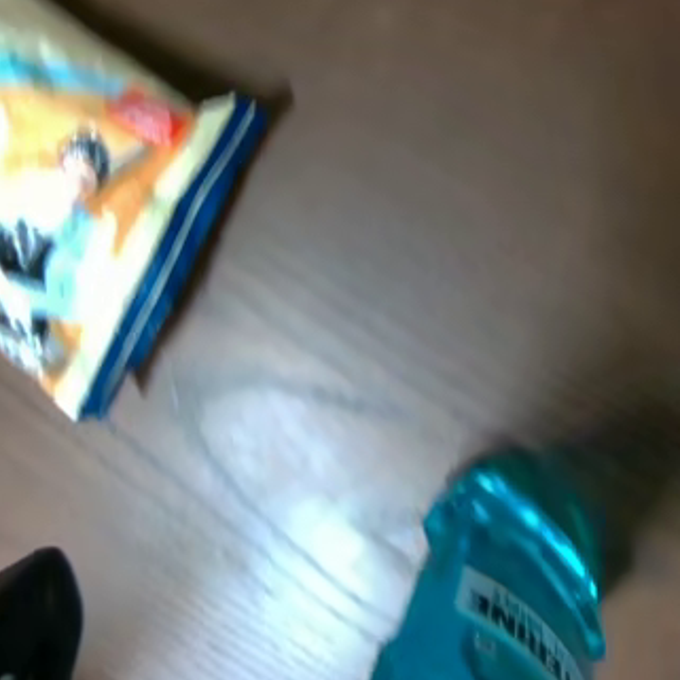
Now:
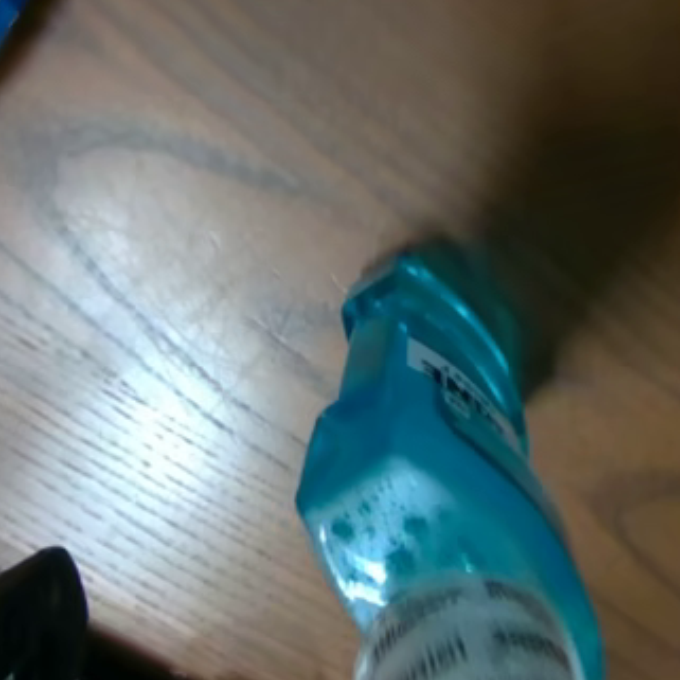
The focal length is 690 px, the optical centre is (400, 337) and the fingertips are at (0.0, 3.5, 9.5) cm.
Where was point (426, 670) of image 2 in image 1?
out of view
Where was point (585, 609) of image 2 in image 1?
out of view
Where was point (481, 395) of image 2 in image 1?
[532, 614]
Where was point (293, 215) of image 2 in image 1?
[384, 433]
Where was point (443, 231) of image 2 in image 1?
[514, 441]
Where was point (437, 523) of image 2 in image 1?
out of view
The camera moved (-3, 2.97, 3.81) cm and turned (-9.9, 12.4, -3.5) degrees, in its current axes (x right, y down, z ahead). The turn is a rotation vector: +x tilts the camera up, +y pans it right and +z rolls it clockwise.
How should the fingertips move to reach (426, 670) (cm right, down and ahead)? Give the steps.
Same point in image 1: out of view, so can't triangulate
Estimated depth ≈ 8.9 cm
Right of the camera = (x − centre x) × depth / focal length = (426 − 400) × 8.9 / 690 = 0.3 cm
Down from the camera = (y − centre y) × depth / focal length = (670 − 337) × 8.9 / 690 = 4.3 cm
Offset = (right, down, depth) − fingertips = (0.3, 4.3, 8.9) − (0.0, 3.5, 9.5) = (0.3, 0.8, -0.6) cm
If I closed now, would that point be between the fingertips? yes
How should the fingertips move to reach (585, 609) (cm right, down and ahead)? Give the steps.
Same point in image 1: out of view, so can't triangulate
Estimated depth ≈ 12.0 cm
Right of the camera = (x − centre x) × depth / focal length = (585 − 400) × 12.0 / 690 = 3.2 cm
Down from the camera = (y − centre y) × depth / focal length = (609 − 337) × 12.0 / 690 = 4.7 cm
Offset = (right, down, depth) − fingertips = (3.2, 4.7, 12.0) − (0.0, 3.5, 9.5) = (3.2, 1.2, 2.5) cm
If I closed now, would that point be between the fingertips? no
